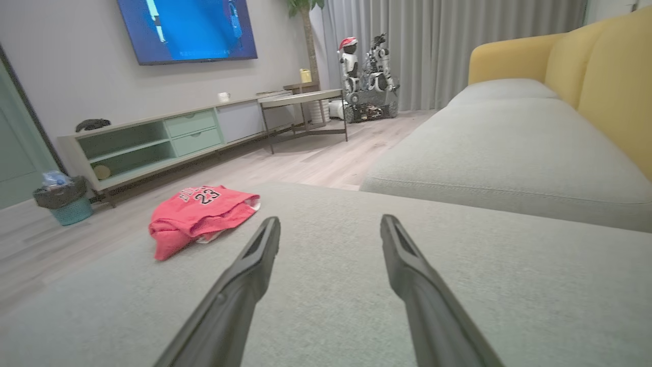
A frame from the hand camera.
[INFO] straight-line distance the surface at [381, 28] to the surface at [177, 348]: 399.7 centimeters
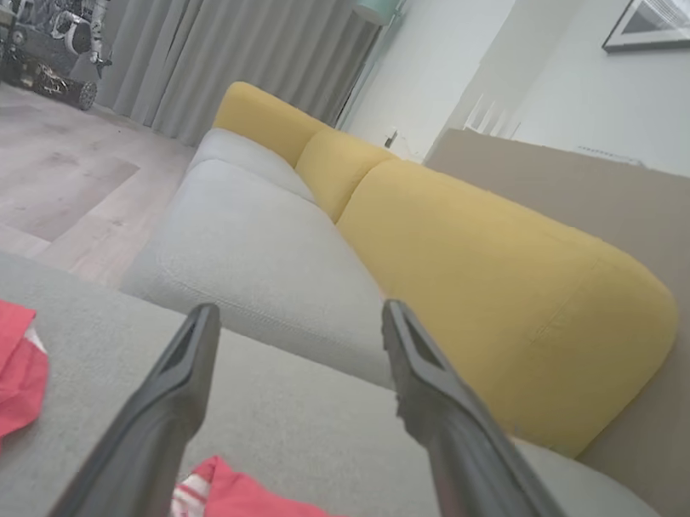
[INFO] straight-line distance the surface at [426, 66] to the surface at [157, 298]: 224.5 centimeters
